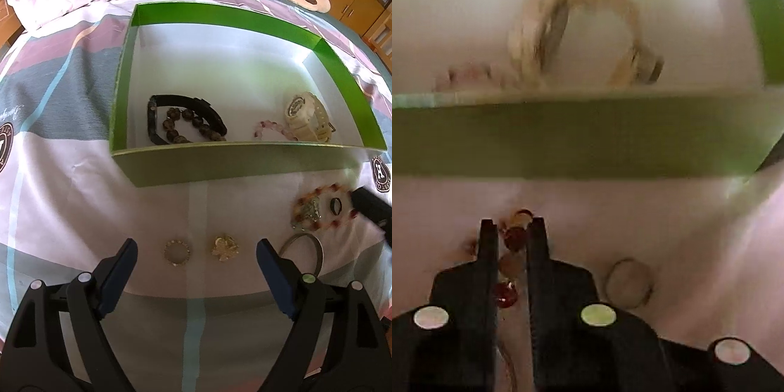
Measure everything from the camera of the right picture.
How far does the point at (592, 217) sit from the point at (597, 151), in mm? 36
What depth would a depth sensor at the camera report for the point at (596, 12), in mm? 218
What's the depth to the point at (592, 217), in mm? 185
